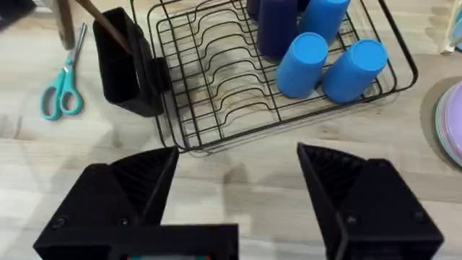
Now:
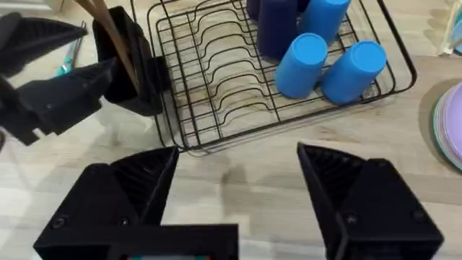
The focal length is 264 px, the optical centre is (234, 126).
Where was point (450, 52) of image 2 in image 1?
[452, 50]
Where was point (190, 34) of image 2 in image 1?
[191, 34]
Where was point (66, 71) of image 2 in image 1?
[67, 72]
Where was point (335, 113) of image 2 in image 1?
[336, 112]
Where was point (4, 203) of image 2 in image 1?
[7, 204]
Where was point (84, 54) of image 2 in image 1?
[85, 55]
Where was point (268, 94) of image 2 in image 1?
[269, 94]
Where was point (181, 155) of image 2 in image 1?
[182, 155]
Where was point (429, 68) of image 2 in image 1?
[430, 67]
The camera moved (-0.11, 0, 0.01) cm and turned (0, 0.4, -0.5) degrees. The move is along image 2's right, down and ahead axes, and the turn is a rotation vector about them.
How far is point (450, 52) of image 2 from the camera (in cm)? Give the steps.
In image 1: (452, 50)
Lens distortion: small
Without the rotation = (452, 50) rotated by (0, -0.4, 0.5) degrees = (450, 52)
Shift in x = 450 − 450 = 0 px, too small to triangulate
Depth by eye ≈ 49.0 cm
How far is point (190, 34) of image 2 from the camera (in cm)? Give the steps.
In image 1: (191, 34)
Lens distortion: small
Without the rotation = (191, 34) rotated by (0, -0.4, 0.5) degrees = (190, 34)
Shift in x = 190 − 190 = 0 px, too small to triangulate
Depth by eye ≈ 53.0 cm
